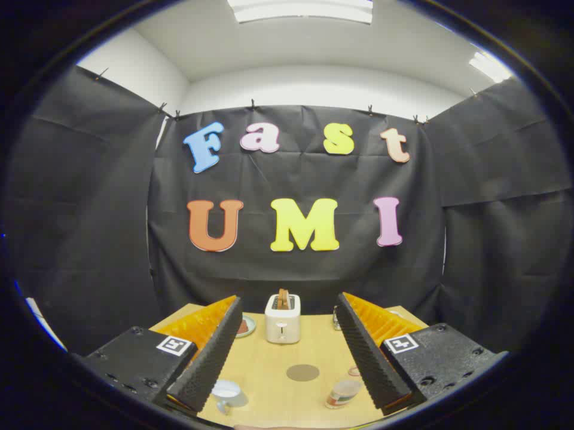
depth reading for pixel [173, 254] (millimetres)	956
pixel [343, 157] distance to camera (millimetres)	1036
range delta pixel [299, 141] minus pixel [317, 325] (millimetres)	351
est. distance pixel [317, 325] to the wooden worktop at pixel [283, 358] (millimetres)	268
pixel [299, 141] to pixel [173, 254] straight line (millimetres)	1035
pixel [297, 304] distance to camera (millimetres)	650
the wooden worktop at pixel [283, 358] z-depth (millimetres)	473
sensor-to-pixel [250, 192] distance (millimetres)	1014
